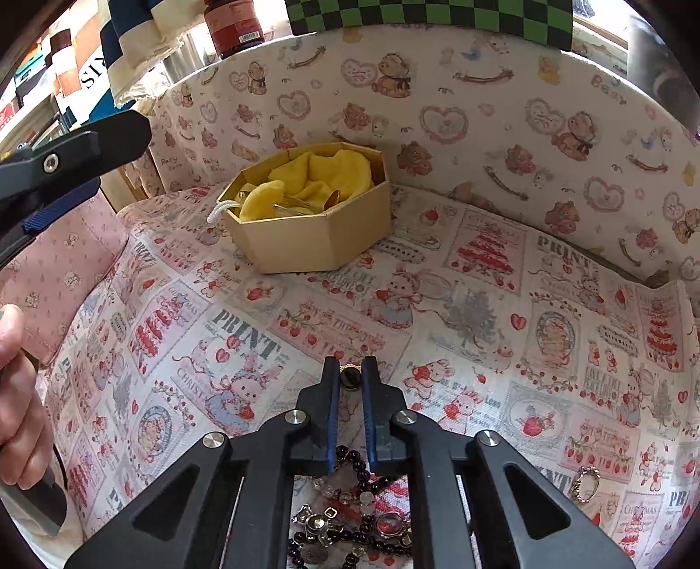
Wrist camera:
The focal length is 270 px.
depth from camera for pixel (231, 98)
[1] 20.8 cm
[2] 9.6 cm
-> 1
depth from camera for pixel (544, 396)
[1] 10.6 cm
[2] 5.0 cm
-> 1
depth from camera for pixel (236, 205)
[1] 9.6 cm
[2] 15.9 cm
-> 2
